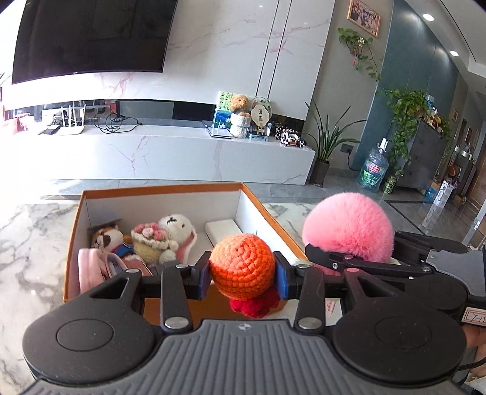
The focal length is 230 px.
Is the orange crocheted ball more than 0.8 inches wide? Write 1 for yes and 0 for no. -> 1
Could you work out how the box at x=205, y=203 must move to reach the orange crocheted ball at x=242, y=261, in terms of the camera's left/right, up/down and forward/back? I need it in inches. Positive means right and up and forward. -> [2.8, -1.2, -11.7]
